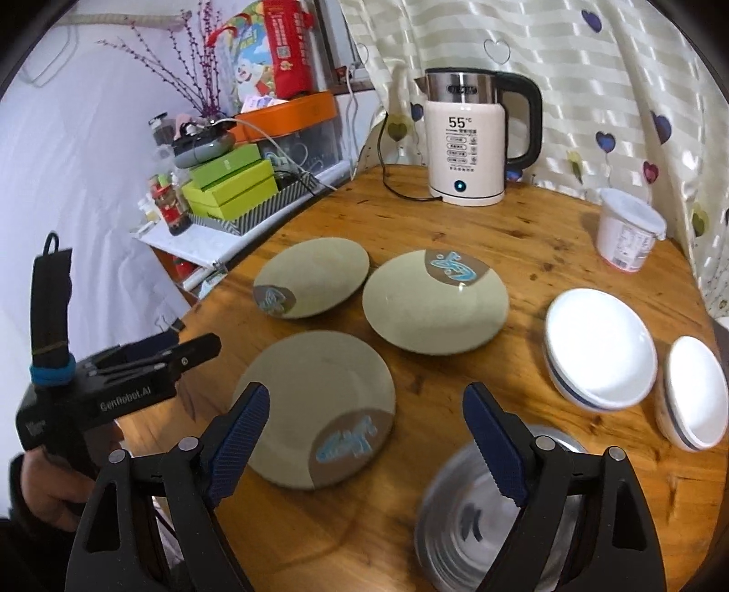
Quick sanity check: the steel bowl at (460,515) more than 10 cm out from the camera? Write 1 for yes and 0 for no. 1
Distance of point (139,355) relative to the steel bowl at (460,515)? 29.1 cm
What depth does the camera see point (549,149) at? 39.2 cm
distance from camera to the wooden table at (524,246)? 33.7 cm
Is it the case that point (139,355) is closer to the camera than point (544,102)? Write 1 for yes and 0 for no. 1
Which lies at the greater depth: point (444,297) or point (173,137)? point (173,137)
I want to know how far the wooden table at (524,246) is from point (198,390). 45.1 cm
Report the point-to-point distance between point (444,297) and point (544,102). 46.4 cm
